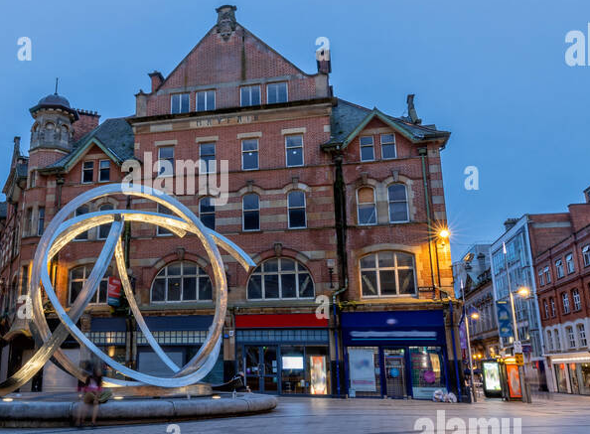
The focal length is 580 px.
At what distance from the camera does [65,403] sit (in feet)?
51.8

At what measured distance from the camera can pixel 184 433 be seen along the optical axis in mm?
14287

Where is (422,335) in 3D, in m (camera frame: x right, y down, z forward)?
(6.33, 6.20, 32.26)

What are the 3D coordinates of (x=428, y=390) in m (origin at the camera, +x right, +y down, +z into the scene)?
(6.32, 8.67, 30.72)

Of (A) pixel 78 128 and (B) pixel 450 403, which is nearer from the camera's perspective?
(B) pixel 450 403

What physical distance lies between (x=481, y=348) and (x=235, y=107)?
58.9 m

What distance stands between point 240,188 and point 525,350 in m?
39.7

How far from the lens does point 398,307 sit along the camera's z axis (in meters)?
32.6

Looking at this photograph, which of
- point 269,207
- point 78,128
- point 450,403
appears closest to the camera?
point 450,403

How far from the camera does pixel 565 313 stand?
54.8m

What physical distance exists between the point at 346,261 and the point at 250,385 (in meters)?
8.73

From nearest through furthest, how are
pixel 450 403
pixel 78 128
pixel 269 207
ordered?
pixel 450 403, pixel 269 207, pixel 78 128

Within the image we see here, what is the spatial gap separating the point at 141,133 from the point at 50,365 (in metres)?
15.5

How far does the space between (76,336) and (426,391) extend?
64.8ft

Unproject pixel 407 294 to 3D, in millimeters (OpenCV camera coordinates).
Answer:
(5713, 4177, 32989)

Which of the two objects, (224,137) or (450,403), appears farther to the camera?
(224,137)

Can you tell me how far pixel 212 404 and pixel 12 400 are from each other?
5903 mm

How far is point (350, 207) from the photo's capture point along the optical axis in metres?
34.6

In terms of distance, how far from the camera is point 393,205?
1365 inches

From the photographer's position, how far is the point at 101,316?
32.5 m

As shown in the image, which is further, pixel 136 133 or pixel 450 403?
pixel 136 133

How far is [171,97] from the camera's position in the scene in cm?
3685

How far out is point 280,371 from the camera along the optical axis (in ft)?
106
